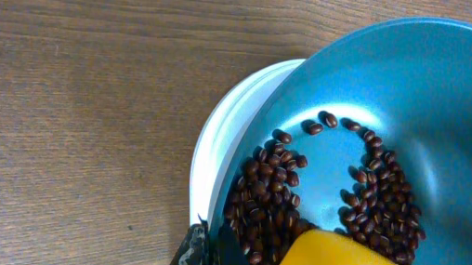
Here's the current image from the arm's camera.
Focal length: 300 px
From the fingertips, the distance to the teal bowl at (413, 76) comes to 12 centimeters.
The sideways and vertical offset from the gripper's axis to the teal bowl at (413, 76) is 10 centimeters to the right and 3 centimeters up.
